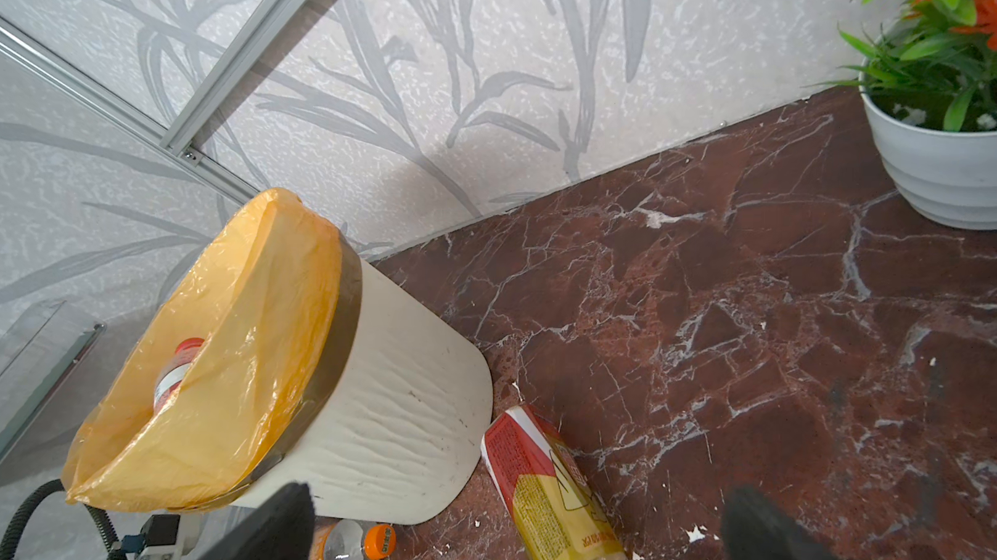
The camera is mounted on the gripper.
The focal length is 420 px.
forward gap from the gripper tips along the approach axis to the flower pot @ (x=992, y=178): 0.175 metres
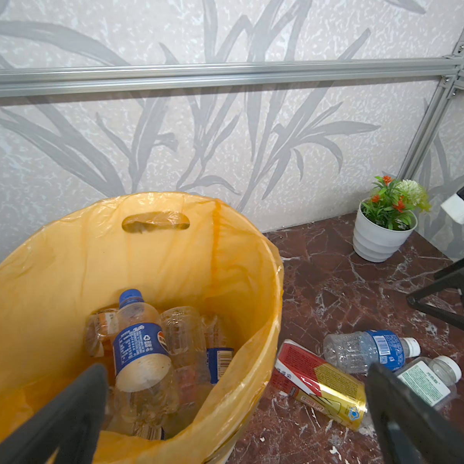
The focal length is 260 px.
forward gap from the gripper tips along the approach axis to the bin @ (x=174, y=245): 0.262 metres
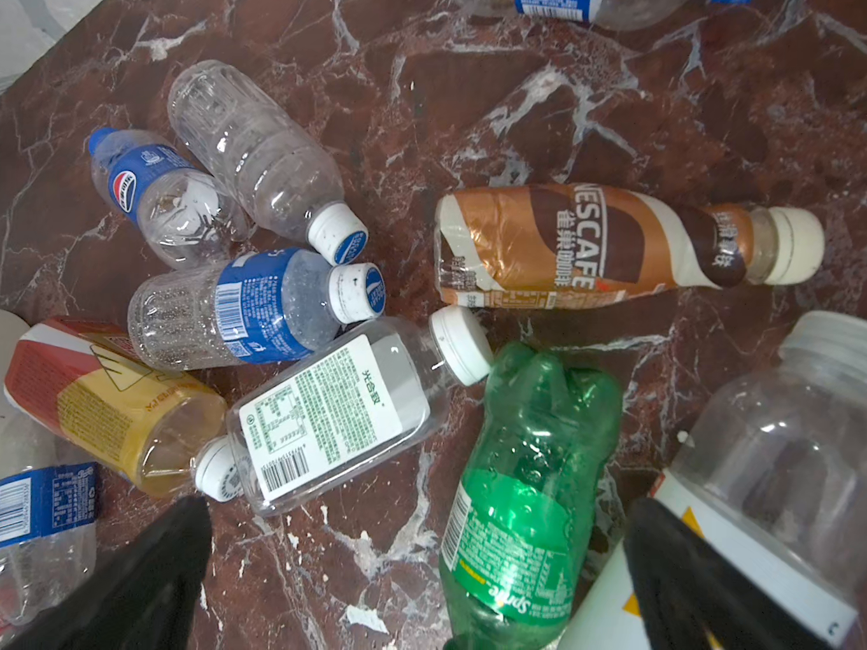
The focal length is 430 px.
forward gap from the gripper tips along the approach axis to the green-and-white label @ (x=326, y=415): 0.118 metres
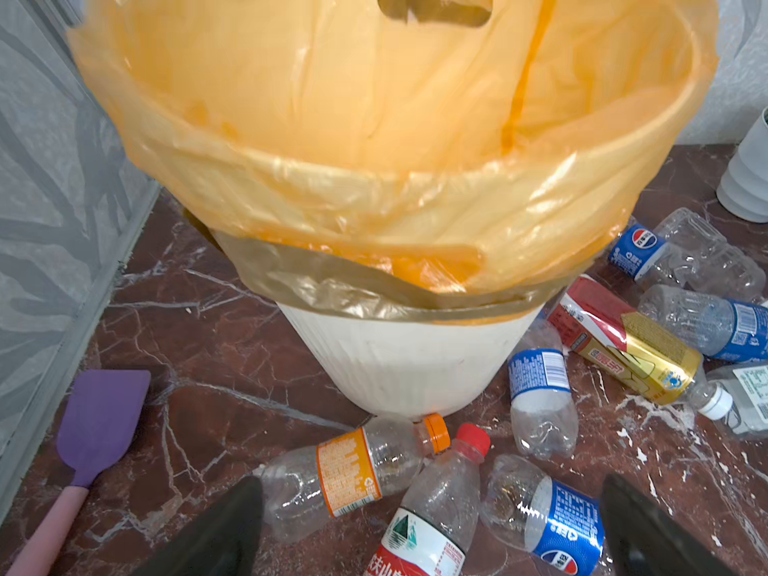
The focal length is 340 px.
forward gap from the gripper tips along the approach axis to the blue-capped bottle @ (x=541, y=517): 0.104 metres
